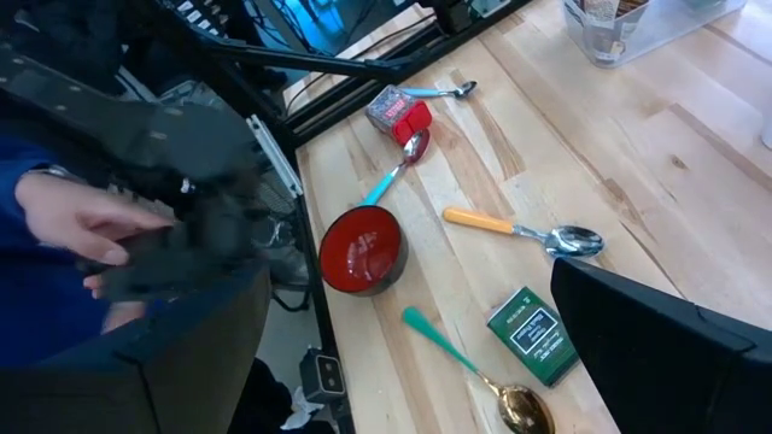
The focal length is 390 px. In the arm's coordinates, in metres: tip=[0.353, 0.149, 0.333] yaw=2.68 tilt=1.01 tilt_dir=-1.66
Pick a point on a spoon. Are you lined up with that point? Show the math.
Spoon: pixel (524, 410)
Where the gripper would land if lowered vertically: (579, 399)
Offset right in the image ≈ -0.047 m
Offset up in the image ≈ -0.009 m
Image right, in the arm's axes = (cos(yaw), sin(yaw)) = (cos(2.68), sin(2.68)) = (-0.895, 0.445)
Image up, in the arm's axes = (-sin(yaw), cos(yaw)) = (-0.445, -0.895)
Move = offset right × image right + offset up × image up = -0.047 × (-0.895, 0.445) + (-0.009) × (-0.445, -0.895) = (0.046, -0.013) m
Target = tip + move = (0.353, 0.149) + (0.046, -0.013) = (0.399, 0.136) m
Distance to move = √(0.046² + (-0.013)²) = 0.048 m
Lined up (within 0.02 m)? 0.048 ≥ 0.02, so no
